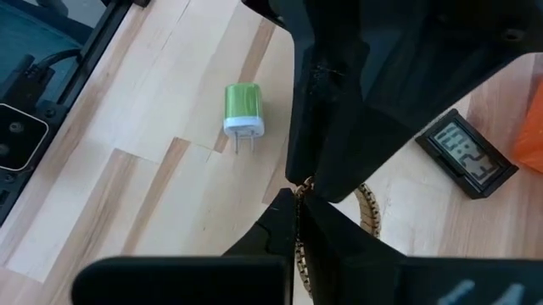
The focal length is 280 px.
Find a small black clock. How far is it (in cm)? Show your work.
Location: (462, 157)
Opposite edges: (447, 173), (484, 137)
Size in the image = √((484 - 447)² + (173 - 137)²) = 52 px
Physical size ≈ 3.8 cm
Distance from the camera = focal length · physical size / size in the image = 280 · 3.8 / 52 = 20.5 cm
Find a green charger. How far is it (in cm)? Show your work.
Location: (243, 108)
Opposite edges: (240, 83), (244, 137)
Size in the image = √((244 - 240)² + (137 - 83)²) = 54 px
Physical size ≈ 4.1 cm
Distance from the camera = focal length · physical size / size in the image = 280 · 4.1 / 54 = 21.3 cm
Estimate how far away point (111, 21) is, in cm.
26.1
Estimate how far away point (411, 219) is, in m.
0.205
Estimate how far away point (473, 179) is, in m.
0.198
